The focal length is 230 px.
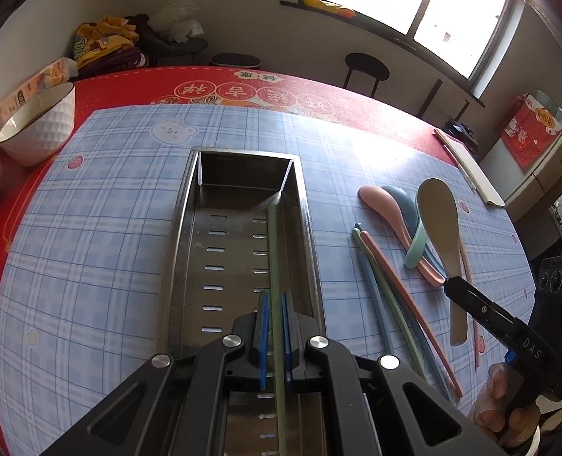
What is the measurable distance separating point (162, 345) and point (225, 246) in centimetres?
9.7

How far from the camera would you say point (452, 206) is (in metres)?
0.155

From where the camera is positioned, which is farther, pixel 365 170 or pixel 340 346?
pixel 365 170

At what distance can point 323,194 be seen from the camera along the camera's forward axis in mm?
241

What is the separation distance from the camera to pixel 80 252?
0.143 m

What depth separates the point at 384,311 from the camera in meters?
0.182

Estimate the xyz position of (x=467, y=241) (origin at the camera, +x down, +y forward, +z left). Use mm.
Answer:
(17, 274, -293)

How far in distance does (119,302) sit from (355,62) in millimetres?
1281

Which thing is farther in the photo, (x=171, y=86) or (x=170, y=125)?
(x=171, y=86)

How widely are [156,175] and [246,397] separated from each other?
21.4 centimetres

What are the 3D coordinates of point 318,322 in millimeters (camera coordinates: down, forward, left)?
(54, 124, -22)

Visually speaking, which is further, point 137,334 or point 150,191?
point 150,191

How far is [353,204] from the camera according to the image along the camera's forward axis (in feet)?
0.798

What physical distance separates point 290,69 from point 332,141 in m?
0.970

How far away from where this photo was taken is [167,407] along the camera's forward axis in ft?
0.164

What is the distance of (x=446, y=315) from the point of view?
0.632 feet

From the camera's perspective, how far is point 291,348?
7.6 centimetres

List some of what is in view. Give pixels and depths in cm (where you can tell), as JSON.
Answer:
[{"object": "pale green chopstick", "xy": [275, 250], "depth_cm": 18.6}, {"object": "long perforated steel tray", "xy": [186, 228]}]
